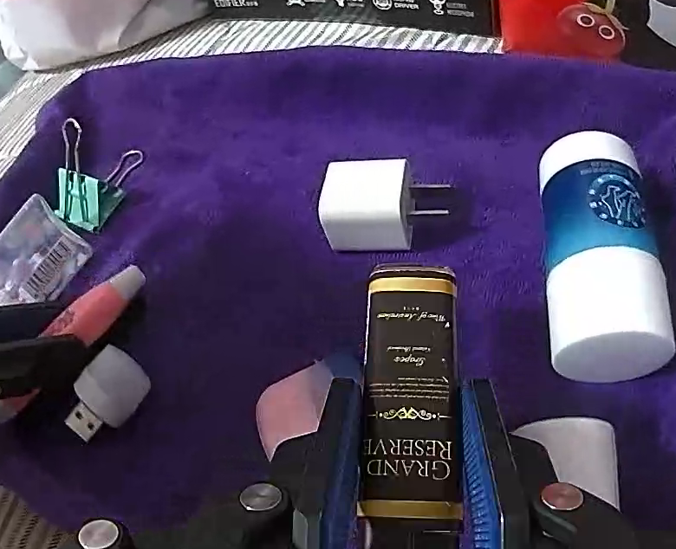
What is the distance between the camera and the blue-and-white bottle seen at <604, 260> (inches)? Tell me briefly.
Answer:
It's 5 inches away.
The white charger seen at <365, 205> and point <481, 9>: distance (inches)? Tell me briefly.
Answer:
The distance is about 6 inches.
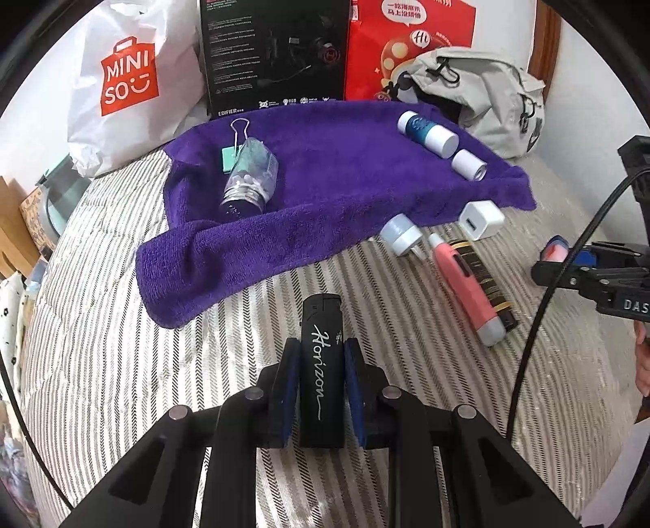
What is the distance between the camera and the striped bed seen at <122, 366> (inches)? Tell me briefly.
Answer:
It's 5 inches away.
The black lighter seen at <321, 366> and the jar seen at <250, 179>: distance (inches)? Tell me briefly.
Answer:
The distance is about 5 inches.
